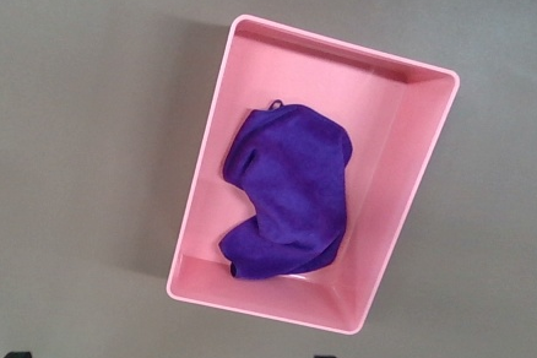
The real width of the purple cloth at pixel (288, 153) is roughly 13.7cm.
The camera sees the pink bin at pixel (392, 101) at a depth of 59.0cm.
At full length, the purple cloth at pixel (288, 153) measures close to 22.3cm.
The camera sees the purple cloth at pixel (288, 153) at a depth of 58.6cm.
